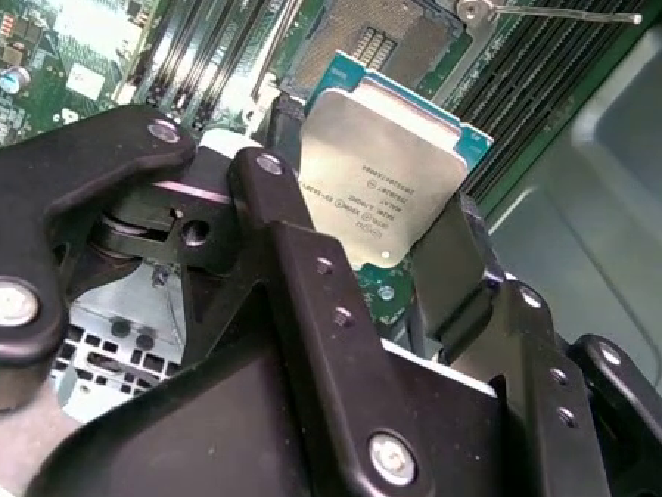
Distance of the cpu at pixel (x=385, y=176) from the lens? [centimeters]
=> 14.6 centimeters
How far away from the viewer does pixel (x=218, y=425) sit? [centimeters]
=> 6.4 centimeters
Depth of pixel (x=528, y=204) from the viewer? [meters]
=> 0.258 meters
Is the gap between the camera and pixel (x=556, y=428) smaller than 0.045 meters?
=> no
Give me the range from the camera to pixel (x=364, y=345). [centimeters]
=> 7.6 centimeters
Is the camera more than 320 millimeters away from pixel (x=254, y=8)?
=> no
